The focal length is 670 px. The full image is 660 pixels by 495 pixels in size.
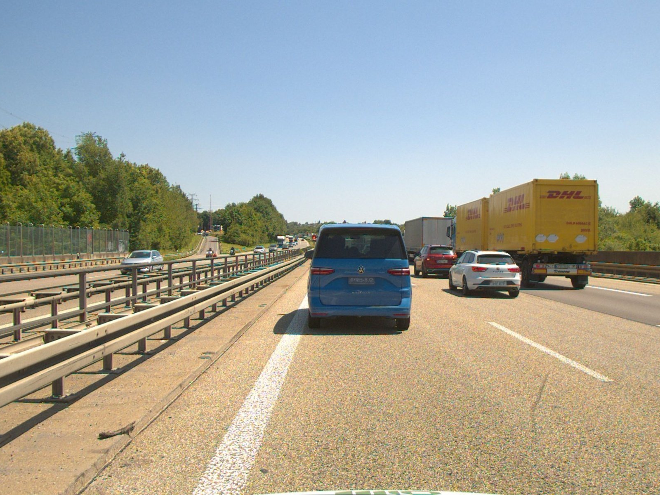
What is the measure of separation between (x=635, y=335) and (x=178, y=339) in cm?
788

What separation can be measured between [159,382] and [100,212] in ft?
237

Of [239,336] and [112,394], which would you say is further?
[239,336]

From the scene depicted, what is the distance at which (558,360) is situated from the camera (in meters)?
8.94

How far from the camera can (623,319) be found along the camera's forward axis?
14.5 m

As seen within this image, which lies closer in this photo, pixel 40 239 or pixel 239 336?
pixel 239 336

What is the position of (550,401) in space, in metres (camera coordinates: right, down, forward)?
(2.17, 1.44, 6.50)

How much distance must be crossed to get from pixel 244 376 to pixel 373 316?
13.1 ft

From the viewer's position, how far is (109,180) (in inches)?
3105

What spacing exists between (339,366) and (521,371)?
225 centimetres

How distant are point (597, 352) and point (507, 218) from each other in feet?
65.8

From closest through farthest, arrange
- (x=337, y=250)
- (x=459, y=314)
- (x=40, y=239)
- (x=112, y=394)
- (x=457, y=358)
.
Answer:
1. (x=112, y=394)
2. (x=457, y=358)
3. (x=337, y=250)
4. (x=459, y=314)
5. (x=40, y=239)

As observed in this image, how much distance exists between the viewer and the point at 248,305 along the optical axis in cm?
1567

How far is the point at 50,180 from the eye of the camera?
7975cm

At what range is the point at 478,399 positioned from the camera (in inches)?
260

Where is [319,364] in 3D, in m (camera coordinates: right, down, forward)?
(-0.13, 1.42, 8.50)

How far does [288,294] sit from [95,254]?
2083 inches

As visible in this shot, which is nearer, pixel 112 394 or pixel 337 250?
pixel 112 394

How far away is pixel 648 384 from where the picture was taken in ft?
24.2

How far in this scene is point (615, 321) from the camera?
558 inches

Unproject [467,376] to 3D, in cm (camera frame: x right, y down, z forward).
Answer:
(160, 144, 772)

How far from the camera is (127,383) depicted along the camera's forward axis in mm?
6799

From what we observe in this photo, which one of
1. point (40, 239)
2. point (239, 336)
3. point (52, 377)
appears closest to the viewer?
point (52, 377)
